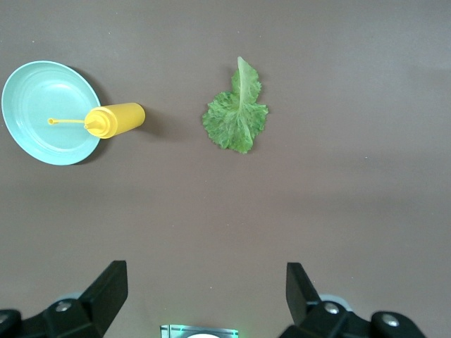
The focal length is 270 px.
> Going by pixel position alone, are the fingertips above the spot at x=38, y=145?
no
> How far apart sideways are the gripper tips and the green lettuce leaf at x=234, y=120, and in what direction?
right 1.1 inches
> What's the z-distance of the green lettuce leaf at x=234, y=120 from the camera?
approx. 20.5 inches
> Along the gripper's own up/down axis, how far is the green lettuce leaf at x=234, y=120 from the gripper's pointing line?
up 4.5 inches
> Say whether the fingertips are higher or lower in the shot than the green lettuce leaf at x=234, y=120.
lower
